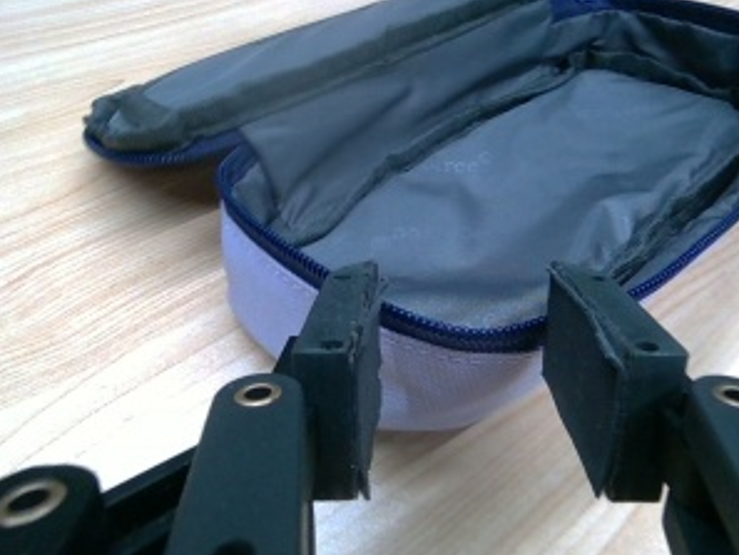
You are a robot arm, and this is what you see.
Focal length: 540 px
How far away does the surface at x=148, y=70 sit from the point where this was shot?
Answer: Approximately 27.1 cm.
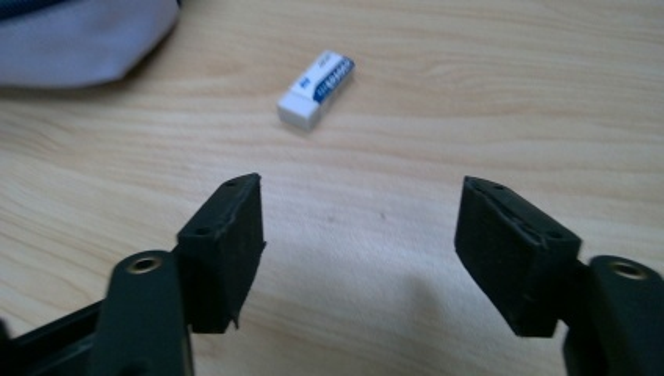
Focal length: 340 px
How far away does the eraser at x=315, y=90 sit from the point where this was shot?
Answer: Approximately 15.4 cm.
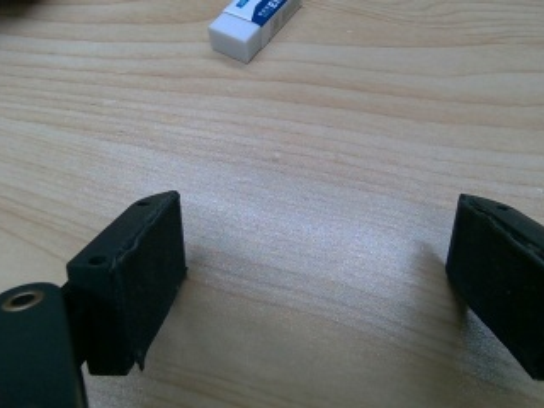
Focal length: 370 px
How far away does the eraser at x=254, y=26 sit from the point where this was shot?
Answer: Approximately 13.4 cm.
